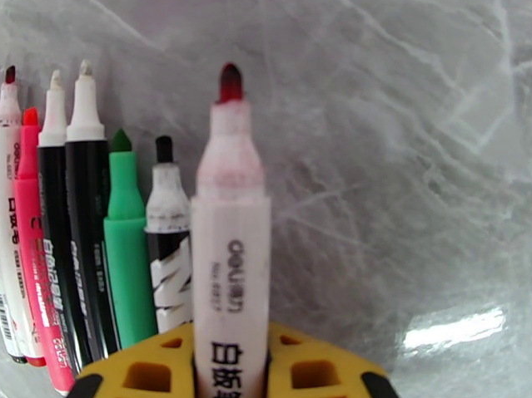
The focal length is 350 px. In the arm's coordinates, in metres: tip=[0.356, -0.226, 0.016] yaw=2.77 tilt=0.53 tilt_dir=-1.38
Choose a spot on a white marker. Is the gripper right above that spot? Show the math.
White marker: at (231, 235)
Going straight down, the gripper lands at: (243, 336)
Offset right in the picture ≈ 0.005 m (measured in the arm's xy plane; from this camera angle, the point appears left of the landing spot)
Offset up in the picture ≈ 0.037 m
Picture right, in the arm's axes = (cos(yaw), sin(yaw)) = (cos(2.77), sin(2.77)) = (-0.932, 0.363)
Picture up, in the arm's axes = (-sin(yaw), cos(yaw)) = (-0.363, -0.932)
Move = offset right × picture right + offset up × picture up = 0.005 × (-0.932, 0.363) + 0.037 × (-0.363, -0.932) = (-0.018, -0.033) m
Target = tip + move = (0.356, -0.226) + (-0.018, -0.033) = (0.338, -0.259) m
Distance to move = √((-0.018)² + (-0.033)²) = 0.038 m
Lined up (within 0.02 m)? 0.038 ≥ 0.02, so no
